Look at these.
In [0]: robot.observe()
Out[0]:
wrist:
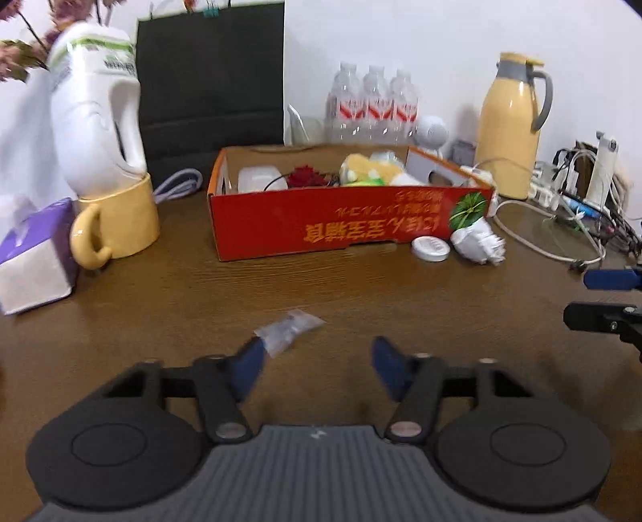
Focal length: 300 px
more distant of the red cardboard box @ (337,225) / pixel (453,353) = red cardboard box @ (337,225)
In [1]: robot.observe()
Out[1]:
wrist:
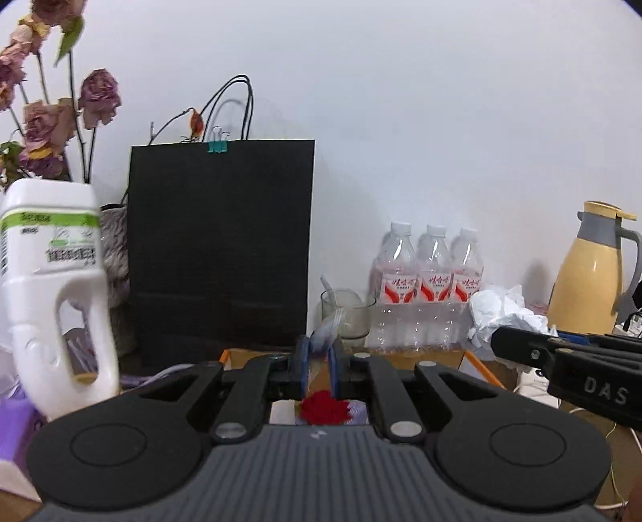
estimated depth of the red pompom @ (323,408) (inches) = 12
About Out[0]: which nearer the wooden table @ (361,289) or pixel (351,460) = pixel (351,460)
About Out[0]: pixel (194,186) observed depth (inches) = 18
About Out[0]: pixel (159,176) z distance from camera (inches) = 17
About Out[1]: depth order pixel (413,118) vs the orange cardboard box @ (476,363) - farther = pixel (413,118)
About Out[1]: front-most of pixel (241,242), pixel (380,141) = pixel (241,242)
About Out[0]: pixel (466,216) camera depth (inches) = 13
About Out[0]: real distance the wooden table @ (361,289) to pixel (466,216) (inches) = 7
